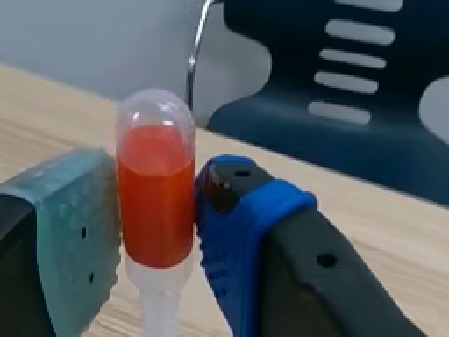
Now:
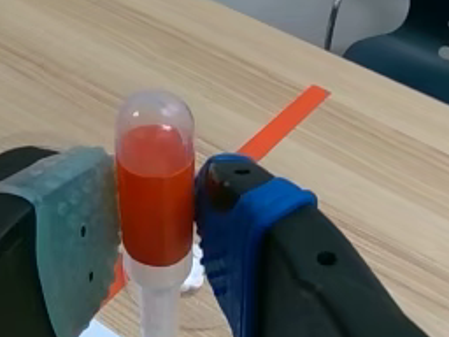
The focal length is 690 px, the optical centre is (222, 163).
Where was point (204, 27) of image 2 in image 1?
[15, 105]
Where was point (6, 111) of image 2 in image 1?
out of view
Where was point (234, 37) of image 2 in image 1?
[53, 114]
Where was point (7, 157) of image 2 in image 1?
out of view
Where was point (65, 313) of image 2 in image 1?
on the gripper
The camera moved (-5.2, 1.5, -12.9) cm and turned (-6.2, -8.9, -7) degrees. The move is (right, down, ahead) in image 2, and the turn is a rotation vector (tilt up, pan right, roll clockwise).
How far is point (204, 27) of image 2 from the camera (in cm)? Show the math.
In image 1: (15, 105)
Lens distortion: small
Without the rotation = (15, 105) rotated by (6.2, 8.9, 7) degrees = (138, 14)
Disparity in x = 138 - 204 = -66 px
Pixels from centre = 138 - 222 = -84 px
Depth = (focal length * move right - pixels from centre * move ahead) / disparity = (690 * (-5.2) - (-84) * (-12.9)) / (-66) = (-3588 - 1083.6) / (-66) = -4671.6 / (-66) = 70.8 cm
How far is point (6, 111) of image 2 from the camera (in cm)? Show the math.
In image 1: out of view, so can't triangulate
Depth by eye ~ 56.1 cm
